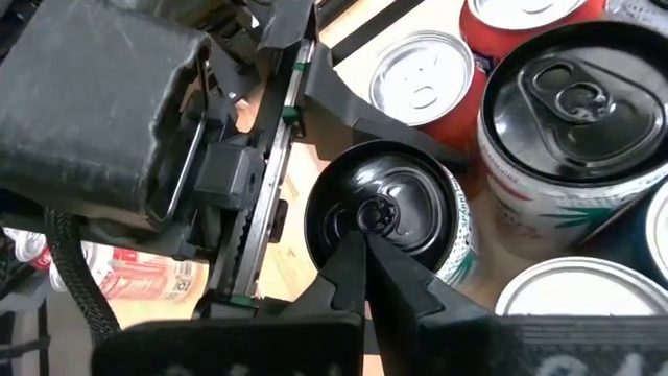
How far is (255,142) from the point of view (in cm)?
14.0

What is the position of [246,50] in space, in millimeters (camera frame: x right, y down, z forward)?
(-113, -166, 407)

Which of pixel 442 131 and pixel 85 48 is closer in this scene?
pixel 85 48

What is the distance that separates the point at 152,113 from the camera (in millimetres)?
83

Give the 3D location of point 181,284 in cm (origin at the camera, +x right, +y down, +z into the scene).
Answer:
(-17.7, 10.7, 37.3)

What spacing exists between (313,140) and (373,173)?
0.166ft

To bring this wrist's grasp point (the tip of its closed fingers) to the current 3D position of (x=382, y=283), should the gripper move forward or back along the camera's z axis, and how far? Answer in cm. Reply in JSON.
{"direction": "back", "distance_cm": 2.9}

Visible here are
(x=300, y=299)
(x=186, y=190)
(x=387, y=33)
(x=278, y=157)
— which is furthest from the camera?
(x=387, y=33)

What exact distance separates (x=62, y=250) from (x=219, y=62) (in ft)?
1.295

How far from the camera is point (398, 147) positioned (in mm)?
127

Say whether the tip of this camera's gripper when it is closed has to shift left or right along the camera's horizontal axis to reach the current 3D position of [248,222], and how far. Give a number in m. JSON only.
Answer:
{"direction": "left", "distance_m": 0.047}

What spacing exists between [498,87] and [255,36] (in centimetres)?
34.8

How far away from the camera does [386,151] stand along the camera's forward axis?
129 millimetres

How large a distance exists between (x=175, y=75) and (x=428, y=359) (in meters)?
0.086

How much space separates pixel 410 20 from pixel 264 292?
339mm

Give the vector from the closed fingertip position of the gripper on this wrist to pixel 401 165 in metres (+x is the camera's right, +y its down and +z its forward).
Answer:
(0.012, -0.027, 0.016)

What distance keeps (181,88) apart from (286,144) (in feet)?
0.206

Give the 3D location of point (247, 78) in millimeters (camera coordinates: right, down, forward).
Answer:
(-119, -140, 435)

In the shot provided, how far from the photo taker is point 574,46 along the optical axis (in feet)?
0.385

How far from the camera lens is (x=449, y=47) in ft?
0.531

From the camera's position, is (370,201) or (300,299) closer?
(300,299)

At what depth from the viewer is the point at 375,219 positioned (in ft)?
0.391

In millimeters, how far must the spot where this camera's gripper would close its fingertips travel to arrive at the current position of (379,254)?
23

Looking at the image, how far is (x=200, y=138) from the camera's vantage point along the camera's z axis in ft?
0.384

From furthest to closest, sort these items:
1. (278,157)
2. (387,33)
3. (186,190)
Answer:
(387,33) > (278,157) > (186,190)

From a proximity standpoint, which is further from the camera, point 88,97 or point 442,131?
point 442,131

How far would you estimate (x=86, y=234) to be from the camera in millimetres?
122
